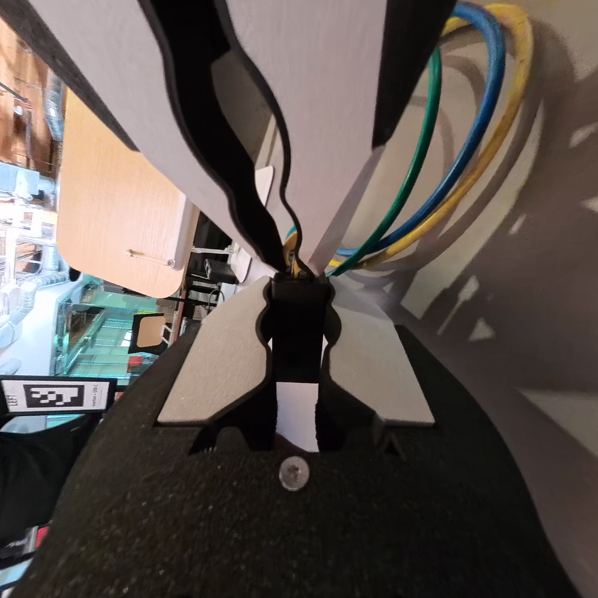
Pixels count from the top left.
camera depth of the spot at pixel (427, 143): 12.7 centimetres.
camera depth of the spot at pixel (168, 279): 43.5 centimetres.
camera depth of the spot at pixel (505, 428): 10.4 centimetres.
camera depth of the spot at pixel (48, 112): 380.2 centimetres.
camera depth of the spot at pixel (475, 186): 13.2 centimetres.
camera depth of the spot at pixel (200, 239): 177.1 centimetres.
